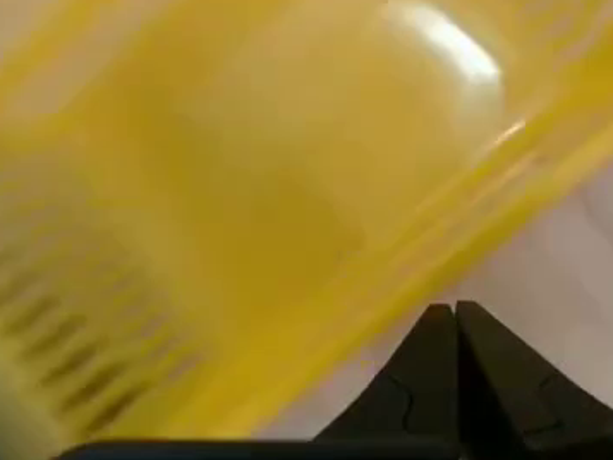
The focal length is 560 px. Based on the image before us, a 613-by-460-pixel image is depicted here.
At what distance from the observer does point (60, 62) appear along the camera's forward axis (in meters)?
0.17

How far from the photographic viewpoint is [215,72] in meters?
0.16

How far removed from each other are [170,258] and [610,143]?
127 millimetres

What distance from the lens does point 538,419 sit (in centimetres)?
5.9

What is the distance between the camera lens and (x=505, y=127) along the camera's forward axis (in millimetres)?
143

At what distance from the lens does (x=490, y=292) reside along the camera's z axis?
5.86 inches

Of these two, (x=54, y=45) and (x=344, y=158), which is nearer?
(x=344, y=158)

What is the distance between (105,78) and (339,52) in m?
0.07

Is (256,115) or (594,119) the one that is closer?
(594,119)

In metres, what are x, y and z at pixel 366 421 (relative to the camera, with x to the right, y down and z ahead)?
(0.007, 0.021, 0.061)

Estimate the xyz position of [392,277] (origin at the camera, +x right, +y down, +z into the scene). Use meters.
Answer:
(0.024, 0.013, 0.153)

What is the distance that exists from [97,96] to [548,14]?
13.0 centimetres

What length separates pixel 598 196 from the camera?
14.0cm

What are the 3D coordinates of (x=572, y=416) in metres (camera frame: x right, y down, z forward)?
(0.030, 0.021, 0.059)

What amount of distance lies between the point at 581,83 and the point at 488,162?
3.1cm

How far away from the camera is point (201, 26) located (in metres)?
0.16

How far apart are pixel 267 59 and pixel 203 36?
0.065 feet

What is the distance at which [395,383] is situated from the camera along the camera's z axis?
0.230ft

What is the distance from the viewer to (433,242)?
150mm

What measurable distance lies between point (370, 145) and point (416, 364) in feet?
0.29
